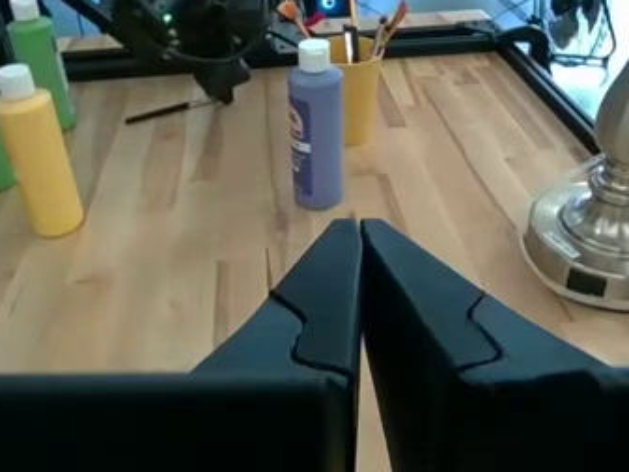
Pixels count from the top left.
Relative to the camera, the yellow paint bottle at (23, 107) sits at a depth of 502 millimeters.
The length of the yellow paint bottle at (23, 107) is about 162 millimeters.
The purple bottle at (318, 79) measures 47 millimeters across.
